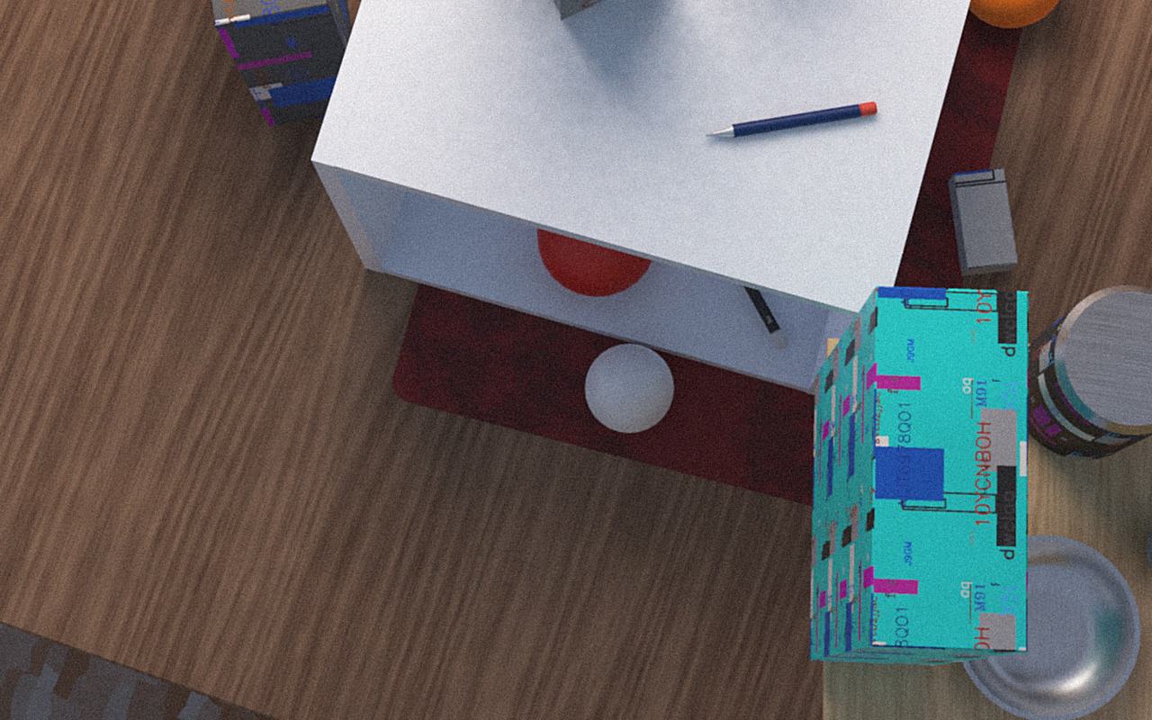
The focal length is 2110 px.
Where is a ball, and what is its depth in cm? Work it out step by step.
Position in the image: (629, 388)
Opposite edges: (598, 357), (660, 419)
Span in pixels = √((660 - 598)² + (419 - 357)²) = 88 px
True span ≈ 5.6 cm
Distance from the camera = focal length · true span / span in pixels = 2110 · 5.6 / 88 = 134.3 cm
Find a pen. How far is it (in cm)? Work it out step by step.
Position in the image: (797, 120)
Opposite edges: (706, 135), (877, 107)
Span in pixels = √((877 - 706)² + (135 - 107)²) = 173 px
True span ≈ 9.4 cm
Distance from the camera = focal length · true span / span in pixels = 2110 · 9.4 / 173 = 114.6 cm
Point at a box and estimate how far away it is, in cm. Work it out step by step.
Position in the image: (983, 221)
Opposite edges: (975, 171), (990, 272)
Span in pixels = √((990 - 975)² + (272 - 171)²) = 102 px
True span ≈ 6.9 cm
Distance from the camera = focal length · true span / span in pixels = 2110 · 6.9 / 102 = 142.7 cm
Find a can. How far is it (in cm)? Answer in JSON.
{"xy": [1093, 375], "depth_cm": 102.1}
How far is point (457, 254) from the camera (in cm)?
141.1
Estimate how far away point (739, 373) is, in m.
1.410
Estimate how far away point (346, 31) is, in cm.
136.6
